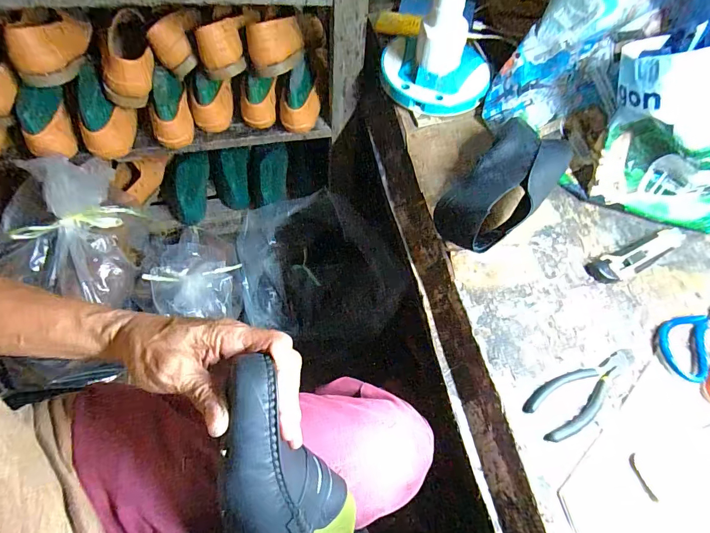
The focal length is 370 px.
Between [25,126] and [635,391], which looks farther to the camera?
[25,126]

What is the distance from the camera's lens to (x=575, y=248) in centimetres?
50.8

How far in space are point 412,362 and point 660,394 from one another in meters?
0.508

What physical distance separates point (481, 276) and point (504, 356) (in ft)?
0.336

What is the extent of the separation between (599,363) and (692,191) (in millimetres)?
283

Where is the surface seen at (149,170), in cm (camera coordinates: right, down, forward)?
(-51.7, -24.0, 93.8)

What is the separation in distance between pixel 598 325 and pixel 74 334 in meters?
0.549

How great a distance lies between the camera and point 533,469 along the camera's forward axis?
0.371 m

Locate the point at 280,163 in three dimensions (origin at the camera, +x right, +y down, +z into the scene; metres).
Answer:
(-0.184, -0.257, 0.930)

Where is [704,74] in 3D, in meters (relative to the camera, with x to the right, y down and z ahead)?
(0.354, -0.194, 0.378)

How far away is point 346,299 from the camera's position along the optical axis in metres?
0.961

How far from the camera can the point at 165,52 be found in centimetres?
66.1

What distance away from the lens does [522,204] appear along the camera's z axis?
0.489 metres

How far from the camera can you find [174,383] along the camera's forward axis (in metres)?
0.275

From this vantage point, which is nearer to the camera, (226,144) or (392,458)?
(392,458)

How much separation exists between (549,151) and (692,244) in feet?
0.812

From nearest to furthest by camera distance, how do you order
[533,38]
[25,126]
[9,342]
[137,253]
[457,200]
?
[9,342] < [457,200] < [533,38] < [25,126] < [137,253]

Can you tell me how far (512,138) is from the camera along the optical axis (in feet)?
1.607

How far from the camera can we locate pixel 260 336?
0.290 meters

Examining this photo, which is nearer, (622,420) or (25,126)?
(622,420)

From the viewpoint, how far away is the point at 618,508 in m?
0.360

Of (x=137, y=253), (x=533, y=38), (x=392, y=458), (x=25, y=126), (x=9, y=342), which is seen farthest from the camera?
(x=137, y=253)

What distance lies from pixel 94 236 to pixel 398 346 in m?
0.666
